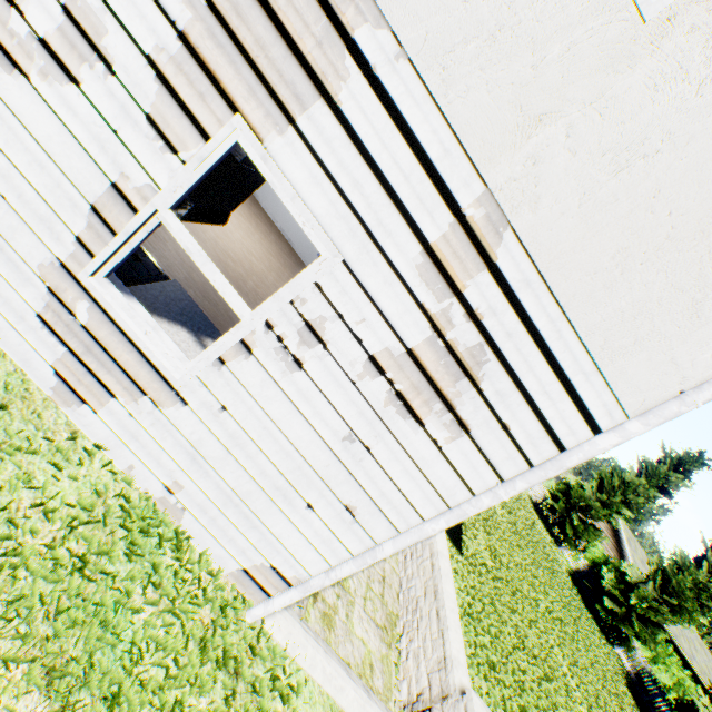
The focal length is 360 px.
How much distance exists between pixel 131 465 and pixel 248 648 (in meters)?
1.85

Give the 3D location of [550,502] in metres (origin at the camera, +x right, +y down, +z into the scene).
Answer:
(15.12, 11.40, 27.73)

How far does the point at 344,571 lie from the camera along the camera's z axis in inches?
114

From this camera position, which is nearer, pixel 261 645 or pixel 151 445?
pixel 151 445

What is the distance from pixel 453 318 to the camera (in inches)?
91.5

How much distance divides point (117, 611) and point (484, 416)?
9.31ft

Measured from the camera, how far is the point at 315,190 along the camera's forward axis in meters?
2.19

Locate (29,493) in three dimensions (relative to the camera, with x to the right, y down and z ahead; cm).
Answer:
(-222, 94, 243)

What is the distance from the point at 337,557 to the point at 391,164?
9.90ft

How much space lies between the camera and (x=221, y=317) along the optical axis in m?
5.73

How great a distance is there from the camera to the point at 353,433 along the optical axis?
105 inches

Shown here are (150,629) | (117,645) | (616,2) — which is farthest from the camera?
(150,629)

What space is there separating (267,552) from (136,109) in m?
3.38

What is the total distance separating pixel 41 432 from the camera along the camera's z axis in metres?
2.71

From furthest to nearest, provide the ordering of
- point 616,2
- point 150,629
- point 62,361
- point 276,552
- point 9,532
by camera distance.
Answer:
point 276,552 → point 62,361 → point 150,629 → point 9,532 → point 616,2

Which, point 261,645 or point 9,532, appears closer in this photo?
point 9,532

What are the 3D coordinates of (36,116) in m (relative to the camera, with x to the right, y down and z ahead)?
(-2.01, -1.51, 2.24)

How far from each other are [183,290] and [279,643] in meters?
3.49

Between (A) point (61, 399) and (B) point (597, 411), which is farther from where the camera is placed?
(A) point (61, 399)

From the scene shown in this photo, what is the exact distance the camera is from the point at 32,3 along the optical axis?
6.75ft

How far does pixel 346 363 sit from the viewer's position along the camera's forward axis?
250cm

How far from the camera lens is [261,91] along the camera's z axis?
206cm

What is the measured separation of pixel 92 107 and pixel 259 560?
139 inches
